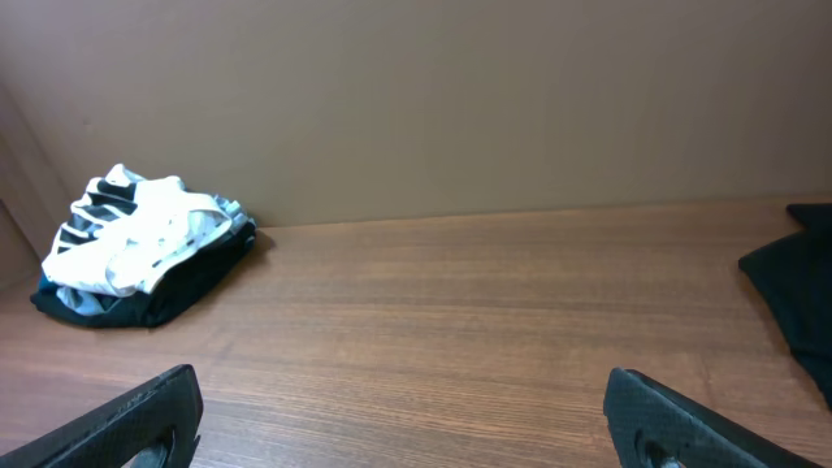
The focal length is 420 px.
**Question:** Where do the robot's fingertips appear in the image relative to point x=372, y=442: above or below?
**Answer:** above

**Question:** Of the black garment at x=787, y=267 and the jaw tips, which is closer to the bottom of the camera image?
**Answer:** the jaw tips

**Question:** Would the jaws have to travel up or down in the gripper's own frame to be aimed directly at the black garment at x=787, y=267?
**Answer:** down

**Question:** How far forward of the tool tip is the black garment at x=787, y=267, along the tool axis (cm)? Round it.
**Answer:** 26

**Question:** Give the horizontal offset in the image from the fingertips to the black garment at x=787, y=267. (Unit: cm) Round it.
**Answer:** right by 34

